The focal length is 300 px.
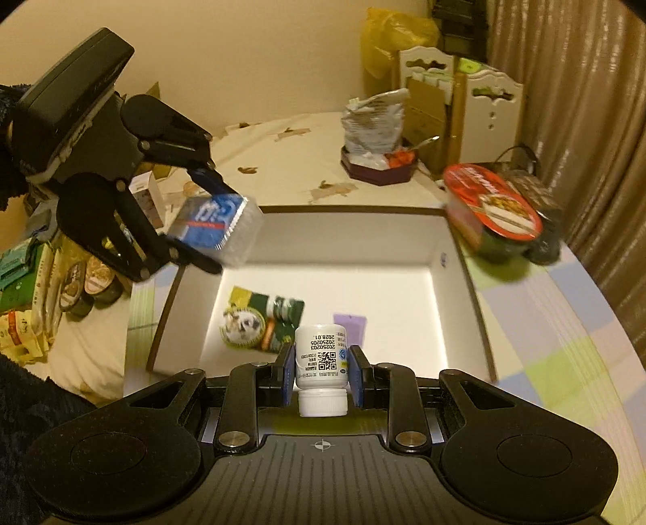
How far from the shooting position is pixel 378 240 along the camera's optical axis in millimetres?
423

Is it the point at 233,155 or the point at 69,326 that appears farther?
the point at 233,155

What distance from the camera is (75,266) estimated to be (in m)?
0.78

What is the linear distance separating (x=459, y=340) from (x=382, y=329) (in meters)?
0.11

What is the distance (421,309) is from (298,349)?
12.98 inches

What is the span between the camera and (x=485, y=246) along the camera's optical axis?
424 mm

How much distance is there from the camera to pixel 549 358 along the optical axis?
0.33m

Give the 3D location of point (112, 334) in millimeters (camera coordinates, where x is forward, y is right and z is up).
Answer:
(698, -582, -160)

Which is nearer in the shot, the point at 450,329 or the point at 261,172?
the point at 450,329

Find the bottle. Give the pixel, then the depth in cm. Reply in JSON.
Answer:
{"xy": [321, 355], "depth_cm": 12.0}

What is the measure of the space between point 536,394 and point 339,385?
35.5 cm

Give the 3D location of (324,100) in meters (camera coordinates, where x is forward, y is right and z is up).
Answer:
(1.503, 0.042, 1.020)

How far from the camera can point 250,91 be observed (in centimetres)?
136.5

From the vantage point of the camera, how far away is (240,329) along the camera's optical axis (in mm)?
403

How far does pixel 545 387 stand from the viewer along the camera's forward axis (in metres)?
0.30

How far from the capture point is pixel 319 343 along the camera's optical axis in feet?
0.40

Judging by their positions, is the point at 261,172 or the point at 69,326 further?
the point at 261,172

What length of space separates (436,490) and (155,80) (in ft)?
5.75
